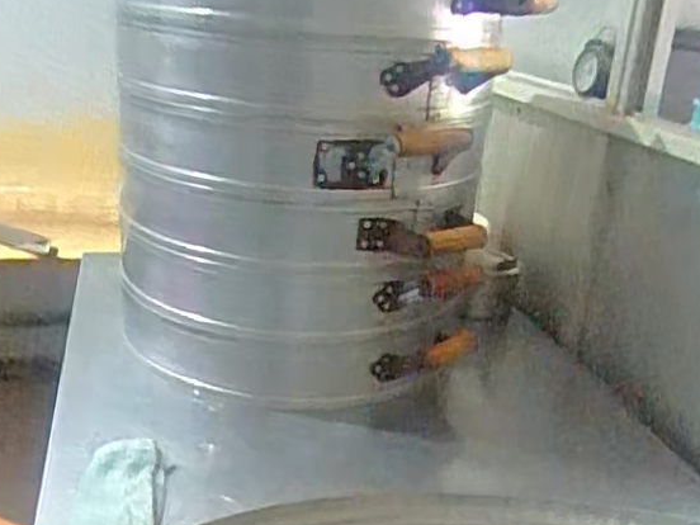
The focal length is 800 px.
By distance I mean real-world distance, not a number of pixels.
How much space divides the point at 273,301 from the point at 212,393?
0.508ft

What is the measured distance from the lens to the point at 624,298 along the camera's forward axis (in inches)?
47.92

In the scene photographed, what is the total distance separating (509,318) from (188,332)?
546 millimetres

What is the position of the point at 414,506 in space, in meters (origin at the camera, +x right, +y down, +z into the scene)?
(0.058, 0.222, 0.725)

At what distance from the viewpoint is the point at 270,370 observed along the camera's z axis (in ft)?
3.497

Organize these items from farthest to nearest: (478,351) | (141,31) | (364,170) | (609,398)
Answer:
1. (478,351)
2. (609,398)
3. (141,31)
4. (364,170)

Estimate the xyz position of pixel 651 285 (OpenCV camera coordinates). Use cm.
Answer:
(44.1, 3.4, 117.4)

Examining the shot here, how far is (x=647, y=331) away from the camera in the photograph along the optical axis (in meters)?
1.193

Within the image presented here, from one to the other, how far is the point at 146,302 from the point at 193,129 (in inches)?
10.47

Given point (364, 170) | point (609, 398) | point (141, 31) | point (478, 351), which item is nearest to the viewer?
point (364, 170)

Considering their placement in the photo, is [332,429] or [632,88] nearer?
[332,429]

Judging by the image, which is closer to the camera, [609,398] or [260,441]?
[260,441]

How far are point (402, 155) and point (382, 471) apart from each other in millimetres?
395

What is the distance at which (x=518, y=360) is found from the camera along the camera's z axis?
4.313 ft

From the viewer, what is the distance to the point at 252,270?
1016 millimetres

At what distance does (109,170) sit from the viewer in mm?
1880

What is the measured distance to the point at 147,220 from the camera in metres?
1.115

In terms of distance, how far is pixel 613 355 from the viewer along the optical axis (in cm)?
123.0

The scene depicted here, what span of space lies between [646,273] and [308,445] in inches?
21.88

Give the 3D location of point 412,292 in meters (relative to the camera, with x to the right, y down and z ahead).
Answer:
(0.081, 0.039, 1.038)

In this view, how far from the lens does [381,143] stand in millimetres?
932

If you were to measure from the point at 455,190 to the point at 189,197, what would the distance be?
34.2 cm
